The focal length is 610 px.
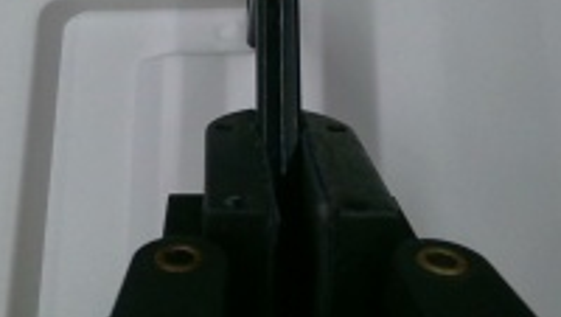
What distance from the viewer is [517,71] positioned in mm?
130

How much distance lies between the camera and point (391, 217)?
0.246ft

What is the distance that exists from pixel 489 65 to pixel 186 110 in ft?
0.211

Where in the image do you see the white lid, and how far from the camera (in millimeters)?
[492,60], 131 millimeters

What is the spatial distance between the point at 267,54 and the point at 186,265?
3.9 centimetres

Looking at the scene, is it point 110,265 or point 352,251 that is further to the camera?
point 110,265

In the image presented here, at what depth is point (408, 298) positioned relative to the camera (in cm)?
6.7

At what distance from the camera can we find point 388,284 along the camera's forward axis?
2.84 inches

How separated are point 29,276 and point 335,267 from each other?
0.242 ft

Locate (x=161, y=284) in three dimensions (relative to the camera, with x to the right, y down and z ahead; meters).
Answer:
(-0.013, 0.013, 0.066)

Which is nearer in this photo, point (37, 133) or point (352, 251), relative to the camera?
point (352, 251)

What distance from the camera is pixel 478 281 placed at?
0.069 m

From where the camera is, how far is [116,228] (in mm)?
126

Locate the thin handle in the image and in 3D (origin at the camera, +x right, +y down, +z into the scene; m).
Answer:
(279, 15), at (0.000, -0.023, 0.096)

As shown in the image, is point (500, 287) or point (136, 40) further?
point (136, 40)

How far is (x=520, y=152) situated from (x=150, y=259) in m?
0.083

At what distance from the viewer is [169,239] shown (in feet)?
0.239

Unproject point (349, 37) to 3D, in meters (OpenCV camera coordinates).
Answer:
(0.015, -0.027, 0.135)

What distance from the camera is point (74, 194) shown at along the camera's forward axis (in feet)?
0.426
